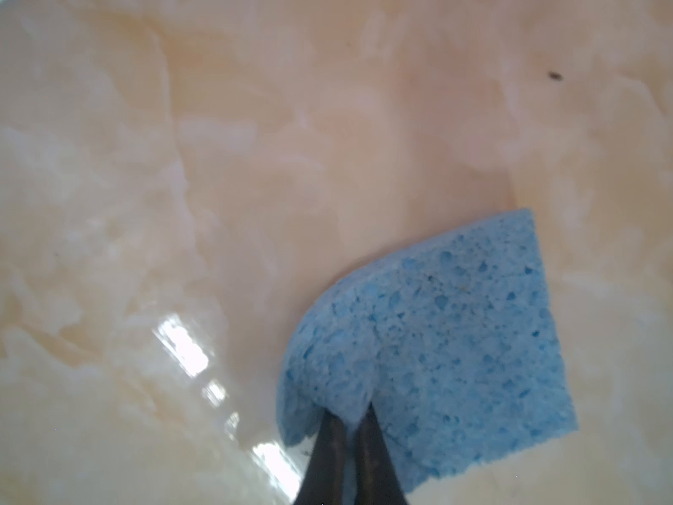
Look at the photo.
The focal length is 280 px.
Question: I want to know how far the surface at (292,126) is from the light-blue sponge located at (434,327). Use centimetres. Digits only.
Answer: 7.8

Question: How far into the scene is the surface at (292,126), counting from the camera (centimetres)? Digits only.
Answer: 9.7

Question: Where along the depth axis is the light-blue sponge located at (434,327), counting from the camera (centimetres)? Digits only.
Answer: 8.9

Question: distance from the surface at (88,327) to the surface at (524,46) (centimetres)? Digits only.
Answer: 17.9

